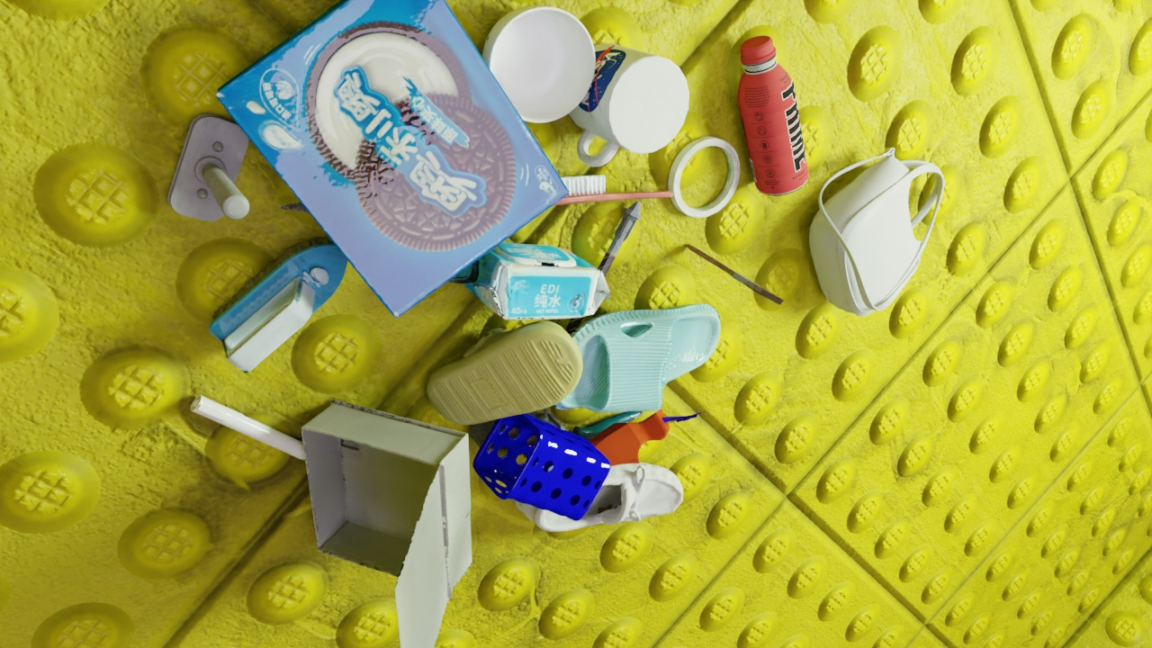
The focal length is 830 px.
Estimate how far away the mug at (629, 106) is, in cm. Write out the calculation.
Opposite edges: (600, 46), (600, 166)
Actual size ≈ 11.9 cm
Size in pixels = 166 − 46 = 120 px
Distance from the camera = focal length × actual size / size in pixels = 830 × 11.9 / 120 = 82.3 cm
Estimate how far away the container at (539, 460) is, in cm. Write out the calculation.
Opposite edges: (469, 432), (601, 488)
Actual size ≈ 15.7 cm
Size in pixels = √((601 − 469)² + (488 − 432)²) = 143 px
Distance from the camera = focal length × actual size / size in pixels = 830 × 15.7 / 143 = 91.1 cm
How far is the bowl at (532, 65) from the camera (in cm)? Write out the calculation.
Opposite edges: (539, 6), (539, 123)
Actual size ≈ 11.0 cm
Size in pixels = 123 − 6 = 117 px
Distance from the camera = focal length × actual size / size in pixels = 830 × 11.0 / 117 = 78.0 cm
